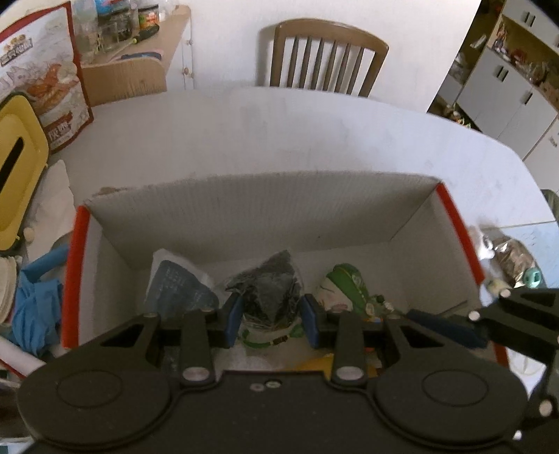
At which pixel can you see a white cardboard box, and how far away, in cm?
[245,217], 18.5 cm

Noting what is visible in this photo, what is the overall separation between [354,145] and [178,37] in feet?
1.73

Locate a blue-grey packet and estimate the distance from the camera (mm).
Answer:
(178, 283), 173 mm

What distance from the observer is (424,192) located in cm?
19.2

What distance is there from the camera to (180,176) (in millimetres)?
282

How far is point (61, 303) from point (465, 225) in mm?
509

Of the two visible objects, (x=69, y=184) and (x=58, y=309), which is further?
(x=69, y=184)

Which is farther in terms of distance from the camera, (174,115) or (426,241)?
(174,115)

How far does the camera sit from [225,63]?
849mm

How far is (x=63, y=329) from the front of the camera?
0.09 m

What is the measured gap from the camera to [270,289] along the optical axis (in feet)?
0.47

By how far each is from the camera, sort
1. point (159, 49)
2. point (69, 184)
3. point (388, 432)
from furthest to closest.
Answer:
point (159, 49)
point (69, 184)
point (388, 432)

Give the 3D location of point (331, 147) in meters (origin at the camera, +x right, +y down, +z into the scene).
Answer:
(0.077, -0.125, 0.337)

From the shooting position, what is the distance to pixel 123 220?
0.15 metres

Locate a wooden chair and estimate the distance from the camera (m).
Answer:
(328, 56), 0.809 m

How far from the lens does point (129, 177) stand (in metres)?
0.27

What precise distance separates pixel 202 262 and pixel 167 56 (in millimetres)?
456

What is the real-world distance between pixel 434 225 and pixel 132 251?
25.1 cm

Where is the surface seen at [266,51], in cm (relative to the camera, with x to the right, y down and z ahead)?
(-3.4, -73.3, 83.1)

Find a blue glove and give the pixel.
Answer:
(31,307)

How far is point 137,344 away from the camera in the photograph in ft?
0.23
